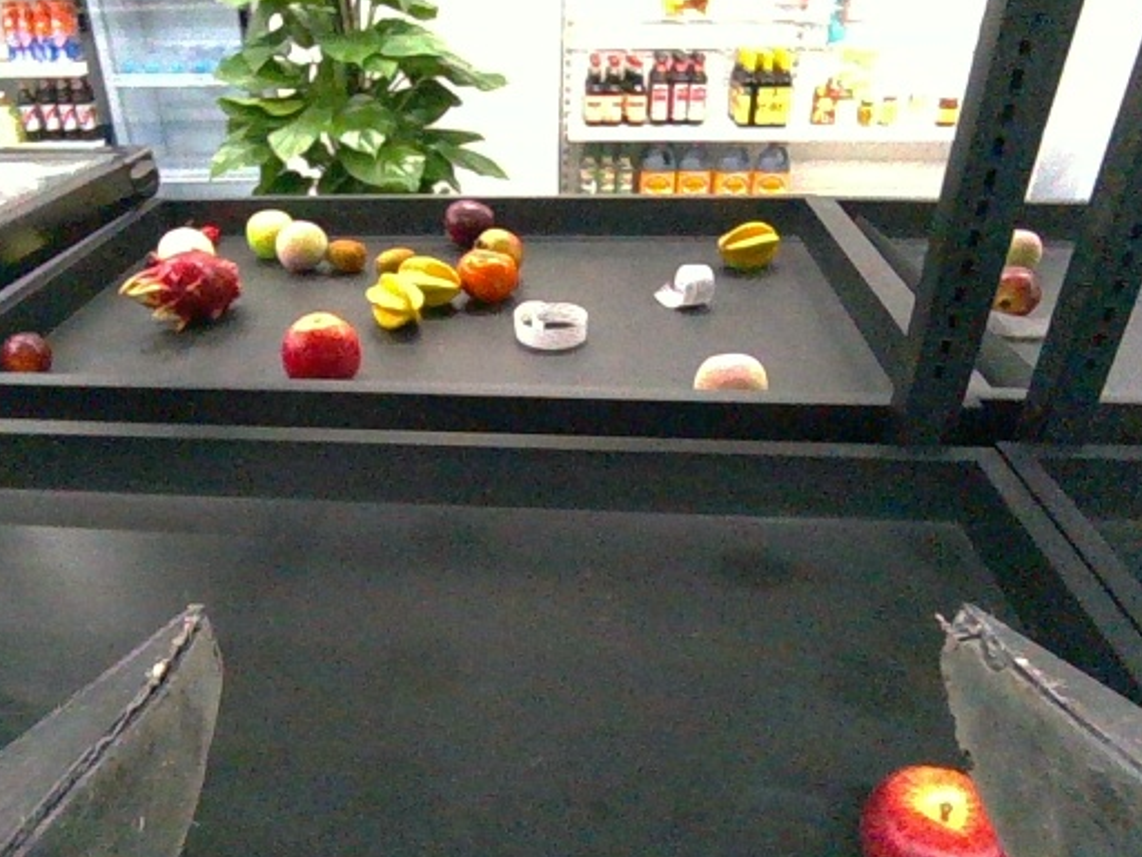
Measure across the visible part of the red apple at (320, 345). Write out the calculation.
Actual size ≈ 8.8 cm
Endpoints: (283, 345), (359, 345)
Size in pixels = 359 - 283 = 76 px
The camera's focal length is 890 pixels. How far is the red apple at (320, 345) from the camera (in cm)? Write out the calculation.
Depth = focal length * actual size / size in pixels = 890 * 8.8 / 76 = 103.1 cm
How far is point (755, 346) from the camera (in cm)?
114.0
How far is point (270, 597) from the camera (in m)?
0.748
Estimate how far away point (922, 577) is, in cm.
74.7
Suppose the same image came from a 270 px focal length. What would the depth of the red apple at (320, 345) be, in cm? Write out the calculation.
Depth = focal length * actual size / size in pixels = 270 * 8.8 / 76 = 31.3 cm
